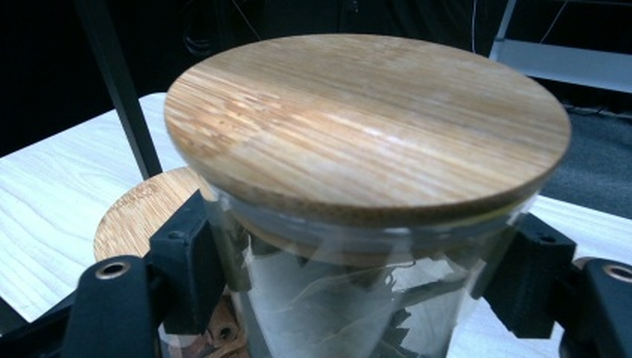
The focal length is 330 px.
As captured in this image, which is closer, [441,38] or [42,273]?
[42,273]

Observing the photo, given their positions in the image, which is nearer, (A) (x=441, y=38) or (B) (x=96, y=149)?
(B) (x=96, y=149)

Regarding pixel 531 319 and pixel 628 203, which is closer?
pixel 531 319

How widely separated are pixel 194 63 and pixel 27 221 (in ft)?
4.569

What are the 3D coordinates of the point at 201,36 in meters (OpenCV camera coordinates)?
(-0.514, -0.644, 1.461)

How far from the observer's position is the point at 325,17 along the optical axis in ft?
4.620

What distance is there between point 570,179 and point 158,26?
1775 millimetres

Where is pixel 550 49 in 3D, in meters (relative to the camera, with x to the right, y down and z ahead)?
(1.066, -0.583, 1.456)

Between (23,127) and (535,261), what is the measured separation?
1.233 meters

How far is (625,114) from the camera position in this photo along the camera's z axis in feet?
5.473

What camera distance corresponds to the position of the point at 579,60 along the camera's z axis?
56.33 inches

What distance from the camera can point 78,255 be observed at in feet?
0.791

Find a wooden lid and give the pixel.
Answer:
[365,118]

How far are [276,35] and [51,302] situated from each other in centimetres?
151.0

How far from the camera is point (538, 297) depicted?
6.8 centimetres

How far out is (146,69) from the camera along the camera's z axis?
1.298m

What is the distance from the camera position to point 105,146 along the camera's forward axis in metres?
0.362

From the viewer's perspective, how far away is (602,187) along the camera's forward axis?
4.192 ft
